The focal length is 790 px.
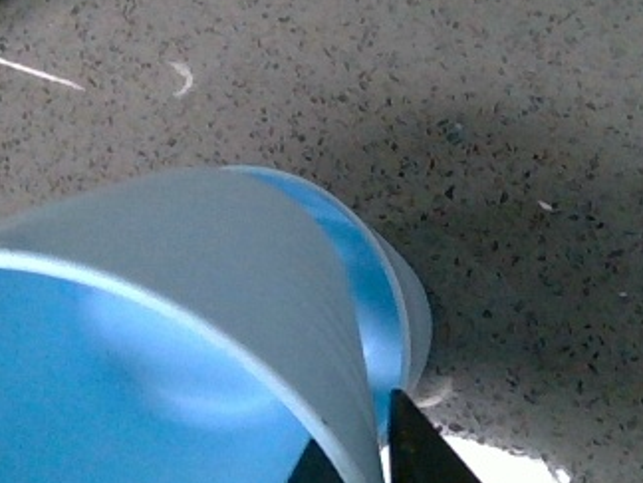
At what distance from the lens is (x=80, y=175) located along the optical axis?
0.284 m

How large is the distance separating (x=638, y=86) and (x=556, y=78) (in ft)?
0.073

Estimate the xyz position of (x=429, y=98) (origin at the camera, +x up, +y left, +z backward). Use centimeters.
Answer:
(4.4, -3.3, -24.5)

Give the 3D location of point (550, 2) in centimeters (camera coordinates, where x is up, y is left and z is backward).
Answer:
(7.0, -6.7, -23.5)

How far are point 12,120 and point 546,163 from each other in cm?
19.5

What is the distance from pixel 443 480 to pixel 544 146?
0.169 meters

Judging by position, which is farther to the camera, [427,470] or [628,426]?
[628,426]

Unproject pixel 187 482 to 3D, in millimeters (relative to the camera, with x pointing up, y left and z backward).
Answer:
(-47, 26, -153)

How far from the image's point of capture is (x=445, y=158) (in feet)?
0.794

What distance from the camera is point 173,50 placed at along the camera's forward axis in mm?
275

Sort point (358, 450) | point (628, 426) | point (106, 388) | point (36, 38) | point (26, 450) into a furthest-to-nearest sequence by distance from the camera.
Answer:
point (36, 38) → point (628, 426) → point (106, 388) → point (26, 450) → point (358, 450)

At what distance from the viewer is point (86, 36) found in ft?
0.941

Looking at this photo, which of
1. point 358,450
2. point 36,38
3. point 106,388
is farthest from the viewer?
point 36,38

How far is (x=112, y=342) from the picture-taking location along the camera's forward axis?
166 millimetres

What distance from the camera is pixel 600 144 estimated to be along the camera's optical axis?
0.228 meters

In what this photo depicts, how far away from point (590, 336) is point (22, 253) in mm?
187

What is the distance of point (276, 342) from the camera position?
0.080 m

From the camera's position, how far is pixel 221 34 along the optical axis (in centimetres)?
26.9

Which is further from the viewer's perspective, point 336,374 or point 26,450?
point 26,450

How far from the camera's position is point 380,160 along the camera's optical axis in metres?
0.248

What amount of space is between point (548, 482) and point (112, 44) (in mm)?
206

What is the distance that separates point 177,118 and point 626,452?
0.175 m

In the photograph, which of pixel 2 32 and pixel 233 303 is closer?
pixel 233 303
